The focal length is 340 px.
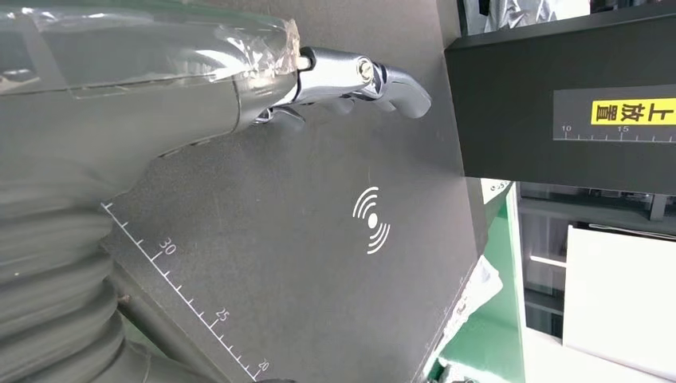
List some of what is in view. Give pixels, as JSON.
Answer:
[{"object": "platform", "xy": [319, 271]}]

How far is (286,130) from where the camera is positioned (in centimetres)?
19.2

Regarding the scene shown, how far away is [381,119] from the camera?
25.1cm
